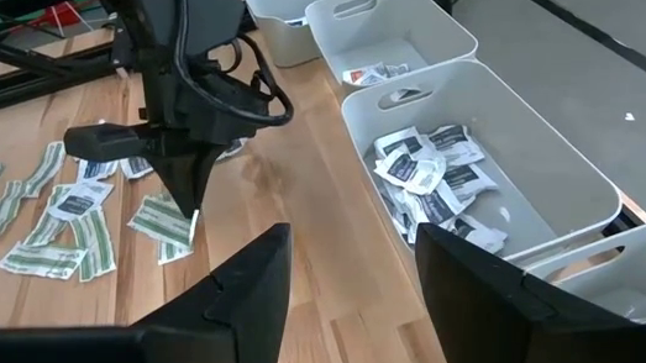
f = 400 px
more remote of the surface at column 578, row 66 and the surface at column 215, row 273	The surface at column 578, row 66
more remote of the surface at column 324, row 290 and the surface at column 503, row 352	The surface at column 324, row 290
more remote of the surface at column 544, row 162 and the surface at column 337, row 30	The surface at column 337, row 30
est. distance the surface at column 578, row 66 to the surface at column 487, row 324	79 inches
